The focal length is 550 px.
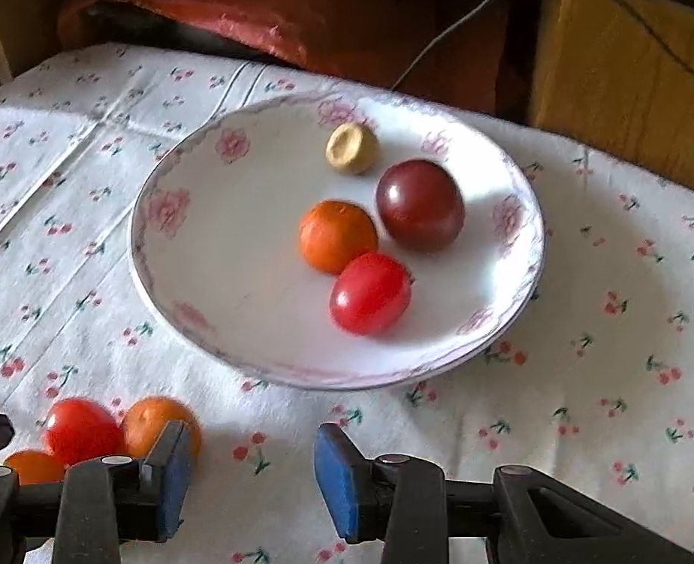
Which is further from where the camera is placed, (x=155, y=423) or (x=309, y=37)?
(x=309, y=37)

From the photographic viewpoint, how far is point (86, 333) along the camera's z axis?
234 millimetres

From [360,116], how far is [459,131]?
0.185ft

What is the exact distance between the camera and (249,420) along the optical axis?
8.32 inches

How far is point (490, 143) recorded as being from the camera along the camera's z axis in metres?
0.270

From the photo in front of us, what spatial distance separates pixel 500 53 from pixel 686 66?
18.4 cm

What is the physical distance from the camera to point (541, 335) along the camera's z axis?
0.778 ft

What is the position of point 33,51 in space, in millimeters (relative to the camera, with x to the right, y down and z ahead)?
(-254, -199, 384)

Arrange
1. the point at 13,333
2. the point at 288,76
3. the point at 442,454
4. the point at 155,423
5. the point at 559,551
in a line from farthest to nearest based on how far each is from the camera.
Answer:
1. the point at 288,76
2. the point at 13,333
3. the point at 442,454
4. the point at 155,423
5. the point at 559,551

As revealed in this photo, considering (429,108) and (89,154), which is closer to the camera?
(429,108)

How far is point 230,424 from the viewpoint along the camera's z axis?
8.24 inches

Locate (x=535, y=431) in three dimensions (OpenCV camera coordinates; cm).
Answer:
(7.7, 5.8, 20.9)

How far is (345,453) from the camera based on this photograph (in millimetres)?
119

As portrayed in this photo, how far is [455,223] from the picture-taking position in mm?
241

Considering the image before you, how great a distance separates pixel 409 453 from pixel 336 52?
269 millimetres

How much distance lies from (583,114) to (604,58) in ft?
0.125

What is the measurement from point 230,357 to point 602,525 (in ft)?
0.484

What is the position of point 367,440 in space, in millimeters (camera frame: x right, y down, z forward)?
(9, 60, 208)

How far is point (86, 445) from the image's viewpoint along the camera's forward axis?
0.590 feet

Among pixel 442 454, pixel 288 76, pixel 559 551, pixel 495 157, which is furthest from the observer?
pixel 288 76

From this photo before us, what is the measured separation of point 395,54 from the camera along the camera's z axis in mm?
385

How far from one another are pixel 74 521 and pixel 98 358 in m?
0.171

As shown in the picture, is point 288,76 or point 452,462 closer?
point 452,462
